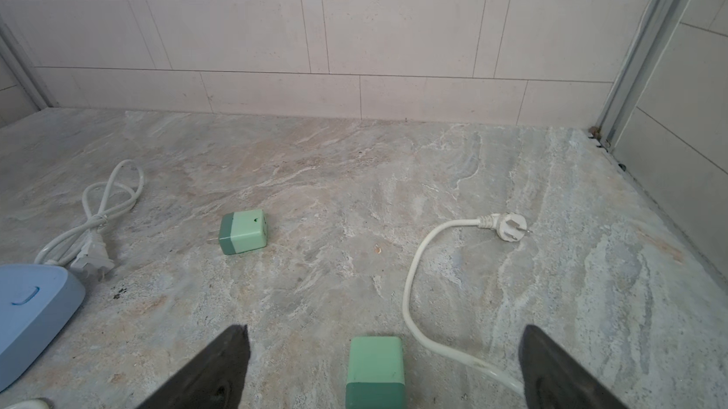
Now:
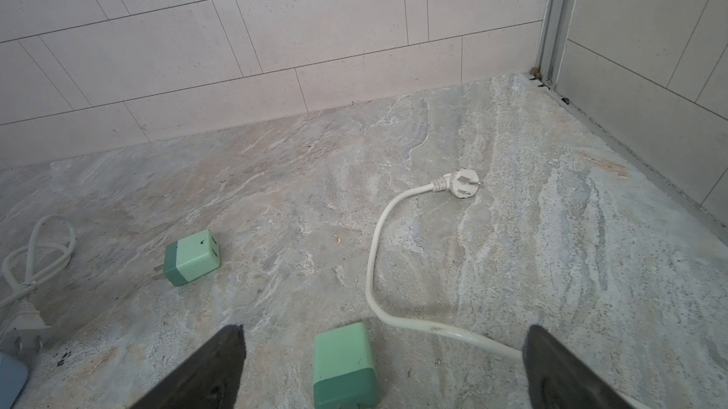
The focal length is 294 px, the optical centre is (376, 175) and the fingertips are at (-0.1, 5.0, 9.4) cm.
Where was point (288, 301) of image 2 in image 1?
[325, 296]
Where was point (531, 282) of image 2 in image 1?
[568, 344]
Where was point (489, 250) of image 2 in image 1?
[528, 301]
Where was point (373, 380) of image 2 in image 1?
[403, 397]
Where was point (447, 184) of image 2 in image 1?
[494, 223]
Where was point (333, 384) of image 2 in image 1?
[365, 389]
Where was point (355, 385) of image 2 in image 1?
[385, 396]
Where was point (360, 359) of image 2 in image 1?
[394, 372]
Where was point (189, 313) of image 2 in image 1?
[233, 282]
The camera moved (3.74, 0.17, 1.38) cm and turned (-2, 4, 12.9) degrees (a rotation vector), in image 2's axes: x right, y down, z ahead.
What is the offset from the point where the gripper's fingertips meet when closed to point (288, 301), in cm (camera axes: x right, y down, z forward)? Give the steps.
Match in image 1: (325, 296)
Lens distortion: small
With the camera's turn undone = (325, 296) rotated by (2, -4, -12.9) degrees = (332, 296)
Parallax in x = 332 - 288 = 44 px
Pixels from centre = 332 - 376 = -44 px
Depth = (focal length * move right - pixels from centre * move ahead) / parallax = (294 * 3.74 - (-44) * 1.38) / 44 = (1099.56 - (-60.72)) / 44 = 1160.28 / 44 = 26.4 cm
Right of the camera ~ -7.8 cm
Down from the camera ~ 10.6 cm
From the fingertips = (right, down, depth) - fingertips = (-7.8, 10.6, 26.4) - (-0.1, 5.0, 9.4) = (-7.7, 5.6, 17.0) cm
Between the fingers? no
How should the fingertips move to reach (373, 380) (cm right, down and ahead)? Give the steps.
Match in image 1: (403, 397)
Lens distortion: small
With the camera's turn undone = (403, 397) rotated by (2, -4, -12.9) degrees = (428, 371)
Parallax in x = 428 - 373 = 55 px
Pixels from centre = 428 - 376 = 52 px
Depth = (focal length * move right - pixels from centre * move ahead) / parallax = (294 * 3.74 - 52 * 1.38) / 55 = (1099.56 - 71.76) / 55 = 1027.8 / 55 = 18.7 cm
Right of the camera ~ -0.1 cm
Down from the camera ~ 12.2 cm
From the fingertips = (right, down, depth) - fingertips = (-0.1, 12.2, 18.7) - (-0.1, 5.0, 9.4) = (0.0, 7.2, 9.3) cm
Between the fingers? no
